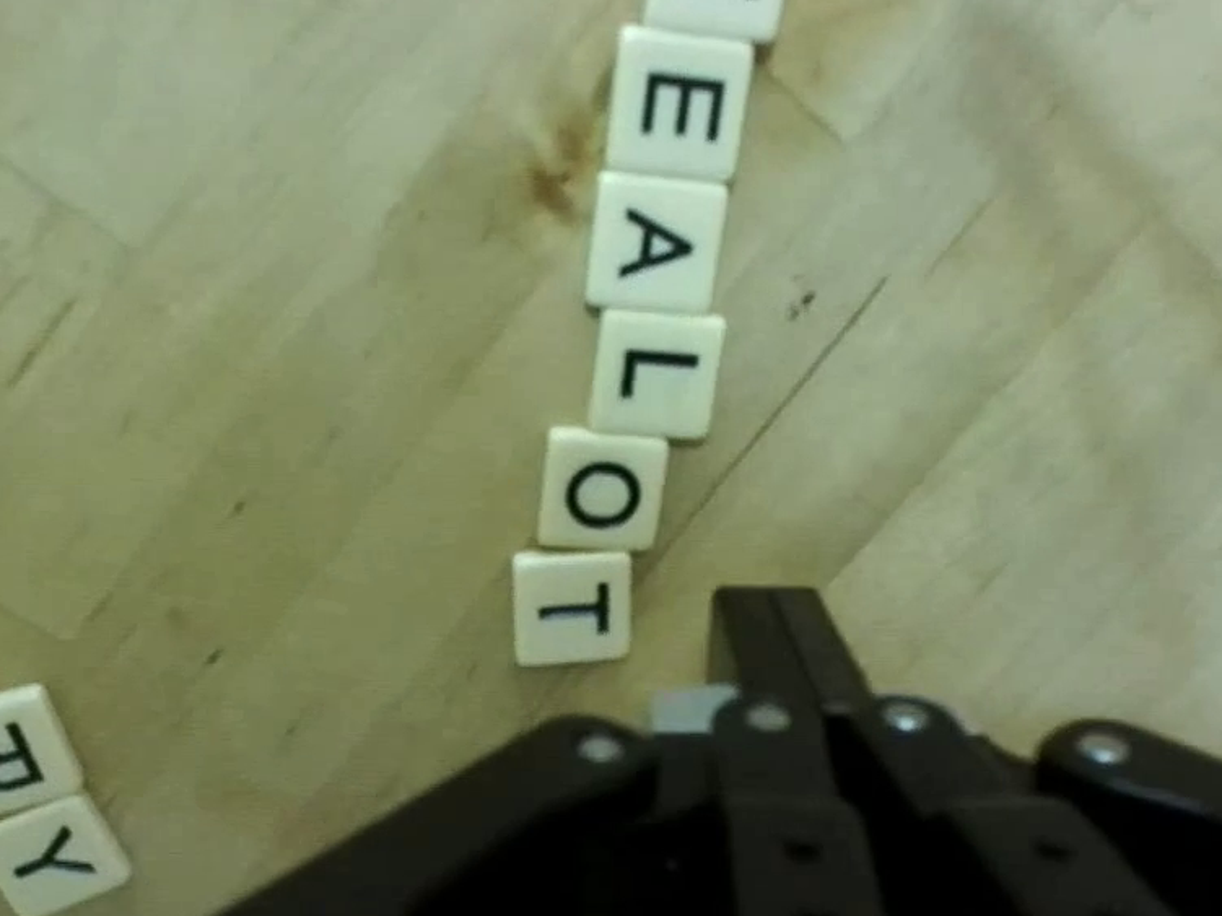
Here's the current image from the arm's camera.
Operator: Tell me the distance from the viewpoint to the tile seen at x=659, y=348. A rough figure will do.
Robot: approximately 18 centimeters
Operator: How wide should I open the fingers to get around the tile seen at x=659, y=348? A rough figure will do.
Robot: approximately 2 centimeters
